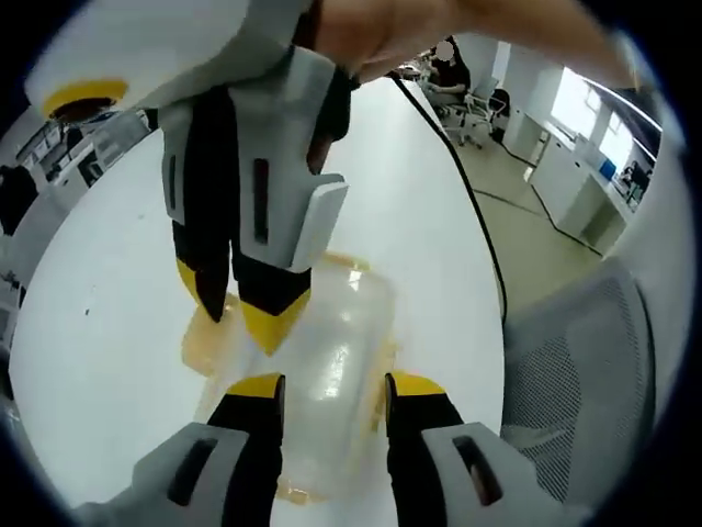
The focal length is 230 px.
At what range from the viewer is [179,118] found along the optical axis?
0.06m

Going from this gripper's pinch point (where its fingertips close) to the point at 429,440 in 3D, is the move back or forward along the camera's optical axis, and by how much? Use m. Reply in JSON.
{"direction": "back", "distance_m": 0.073}

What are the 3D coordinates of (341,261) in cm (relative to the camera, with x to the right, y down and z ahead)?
(-0.6, -0.5, 27.1)

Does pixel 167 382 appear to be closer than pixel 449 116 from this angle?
Yes

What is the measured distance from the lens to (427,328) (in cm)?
22.6

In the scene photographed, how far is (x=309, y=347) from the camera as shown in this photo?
211 mm

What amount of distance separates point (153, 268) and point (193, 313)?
125 millimetres

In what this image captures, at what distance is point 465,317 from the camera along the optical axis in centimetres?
23.3

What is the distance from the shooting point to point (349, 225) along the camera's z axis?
30.6cm

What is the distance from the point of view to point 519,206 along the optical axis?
169.2 cm

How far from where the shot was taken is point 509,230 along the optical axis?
4.898 feet

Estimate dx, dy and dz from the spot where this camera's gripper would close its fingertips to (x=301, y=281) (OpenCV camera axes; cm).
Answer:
(-1.6, -4.4, -3.0)

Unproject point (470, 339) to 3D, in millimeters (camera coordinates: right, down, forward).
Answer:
(133, 80, 218)

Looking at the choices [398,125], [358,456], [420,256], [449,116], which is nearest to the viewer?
[358,456]

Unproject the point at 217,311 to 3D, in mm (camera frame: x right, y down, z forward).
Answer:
(-81, 28, 128)

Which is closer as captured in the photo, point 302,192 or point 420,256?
point 302,192

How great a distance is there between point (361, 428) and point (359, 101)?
2.890ft

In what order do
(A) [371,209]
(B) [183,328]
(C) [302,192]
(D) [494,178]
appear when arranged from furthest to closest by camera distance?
(D) [494,178] → (A) [371,209] → (B) [183,328] → (C) [302,192]

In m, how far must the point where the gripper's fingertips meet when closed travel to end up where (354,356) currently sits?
0.09

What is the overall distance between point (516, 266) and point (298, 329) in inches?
64.14

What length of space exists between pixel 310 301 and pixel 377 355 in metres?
0.09

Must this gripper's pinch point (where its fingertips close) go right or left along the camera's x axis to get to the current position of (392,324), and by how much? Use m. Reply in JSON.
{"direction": "right", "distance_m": 0.048}

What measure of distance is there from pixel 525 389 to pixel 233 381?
32.0cm

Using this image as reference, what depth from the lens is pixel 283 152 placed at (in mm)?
55

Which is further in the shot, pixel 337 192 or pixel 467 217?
pixel 467 217

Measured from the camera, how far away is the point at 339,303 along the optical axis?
0.789 ft

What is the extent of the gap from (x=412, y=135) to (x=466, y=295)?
0.45 m
